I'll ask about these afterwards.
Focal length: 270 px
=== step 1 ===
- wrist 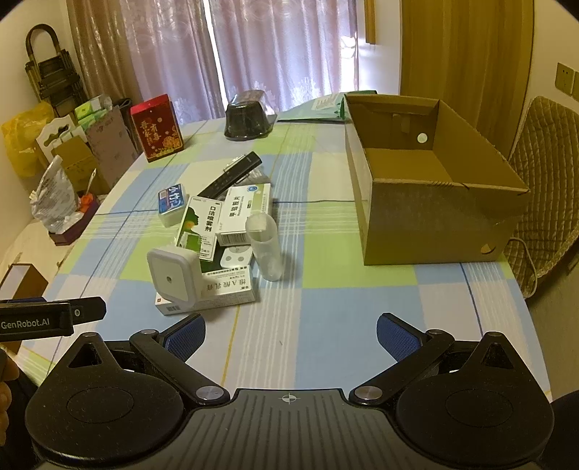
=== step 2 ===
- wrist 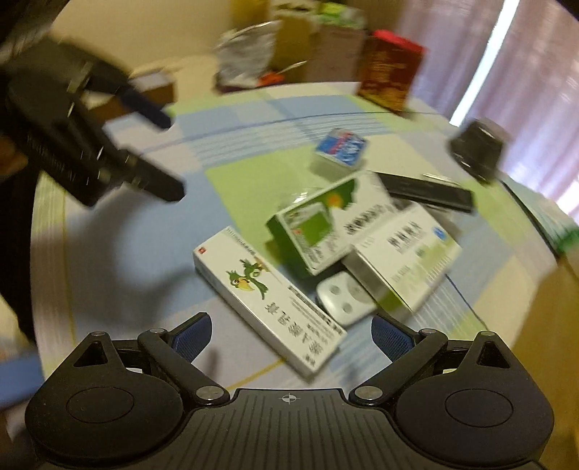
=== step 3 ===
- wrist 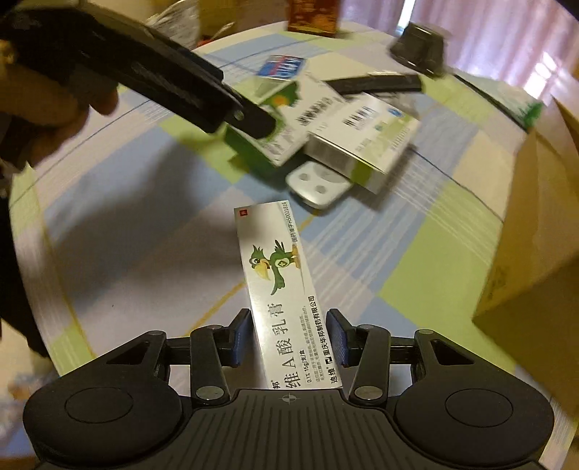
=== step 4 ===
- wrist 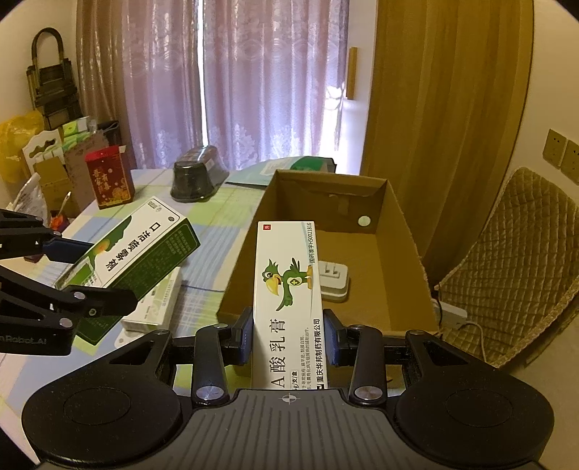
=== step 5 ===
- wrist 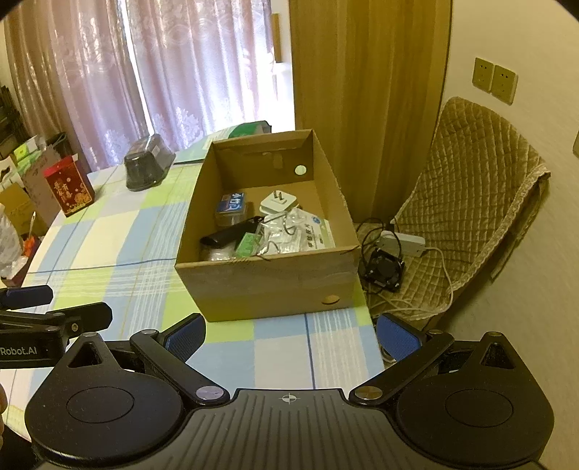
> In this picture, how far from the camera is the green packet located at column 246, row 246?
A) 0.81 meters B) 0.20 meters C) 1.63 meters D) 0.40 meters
D
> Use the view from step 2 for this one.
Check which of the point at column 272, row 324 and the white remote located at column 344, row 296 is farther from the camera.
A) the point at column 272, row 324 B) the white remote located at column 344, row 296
B
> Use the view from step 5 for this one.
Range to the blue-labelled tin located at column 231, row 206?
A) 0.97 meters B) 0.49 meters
B
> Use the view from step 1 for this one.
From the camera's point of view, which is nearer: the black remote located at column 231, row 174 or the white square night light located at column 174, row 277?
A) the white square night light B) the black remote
A
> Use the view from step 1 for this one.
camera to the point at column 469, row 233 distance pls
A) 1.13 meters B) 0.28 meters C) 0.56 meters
B
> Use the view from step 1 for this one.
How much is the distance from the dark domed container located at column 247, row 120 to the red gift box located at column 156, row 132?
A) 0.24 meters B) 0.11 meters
A
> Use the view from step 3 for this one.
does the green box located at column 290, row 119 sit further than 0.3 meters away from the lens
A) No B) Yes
A
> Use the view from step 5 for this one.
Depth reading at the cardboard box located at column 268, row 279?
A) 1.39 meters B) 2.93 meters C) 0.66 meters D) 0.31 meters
D
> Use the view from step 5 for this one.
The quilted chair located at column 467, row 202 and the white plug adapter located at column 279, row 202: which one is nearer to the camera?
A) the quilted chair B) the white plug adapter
B
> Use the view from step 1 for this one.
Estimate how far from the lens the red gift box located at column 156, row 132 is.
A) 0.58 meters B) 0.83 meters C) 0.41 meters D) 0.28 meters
A
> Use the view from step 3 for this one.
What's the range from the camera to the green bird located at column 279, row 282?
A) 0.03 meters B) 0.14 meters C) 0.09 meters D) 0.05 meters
B
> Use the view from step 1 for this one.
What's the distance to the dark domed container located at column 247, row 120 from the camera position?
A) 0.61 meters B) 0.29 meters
A
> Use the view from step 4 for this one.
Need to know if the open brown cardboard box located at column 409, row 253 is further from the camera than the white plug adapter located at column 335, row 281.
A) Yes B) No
B
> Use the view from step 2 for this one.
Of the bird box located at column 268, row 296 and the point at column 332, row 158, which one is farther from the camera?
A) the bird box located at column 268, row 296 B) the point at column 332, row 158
B
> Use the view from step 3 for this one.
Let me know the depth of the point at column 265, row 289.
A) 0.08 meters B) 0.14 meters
B
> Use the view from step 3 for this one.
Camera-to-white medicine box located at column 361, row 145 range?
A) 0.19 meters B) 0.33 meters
A
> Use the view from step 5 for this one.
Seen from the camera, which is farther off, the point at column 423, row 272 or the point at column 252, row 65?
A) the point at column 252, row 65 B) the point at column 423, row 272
A
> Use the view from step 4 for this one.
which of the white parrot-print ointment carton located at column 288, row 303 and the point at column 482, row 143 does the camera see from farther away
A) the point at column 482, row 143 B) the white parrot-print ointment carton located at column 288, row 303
A
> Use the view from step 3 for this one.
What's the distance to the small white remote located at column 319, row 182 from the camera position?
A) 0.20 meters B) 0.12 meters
A
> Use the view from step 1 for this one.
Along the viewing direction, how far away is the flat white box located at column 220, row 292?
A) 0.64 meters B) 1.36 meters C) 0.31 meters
C
